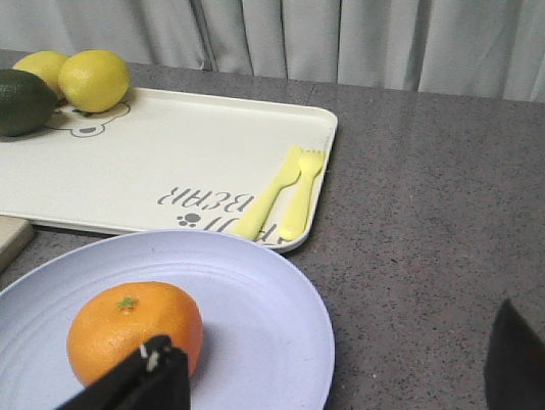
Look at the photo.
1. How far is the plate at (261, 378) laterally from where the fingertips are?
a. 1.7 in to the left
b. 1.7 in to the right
a
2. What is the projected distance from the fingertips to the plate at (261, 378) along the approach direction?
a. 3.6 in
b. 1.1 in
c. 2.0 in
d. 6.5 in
d
